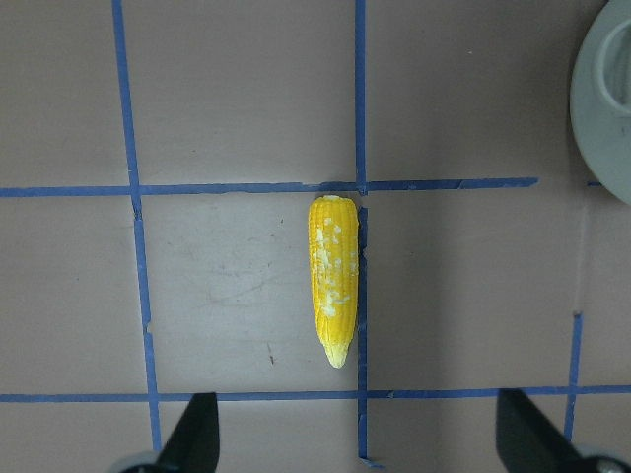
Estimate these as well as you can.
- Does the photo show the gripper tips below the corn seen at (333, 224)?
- Yes.
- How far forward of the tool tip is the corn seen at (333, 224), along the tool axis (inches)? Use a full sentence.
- Counting only the direction the gripper points, the corn seen at (333, 224) is ahead of the jaw tips by 11.0 inches.
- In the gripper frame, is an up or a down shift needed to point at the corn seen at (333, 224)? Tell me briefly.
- Shift up.
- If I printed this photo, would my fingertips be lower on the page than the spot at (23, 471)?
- No.
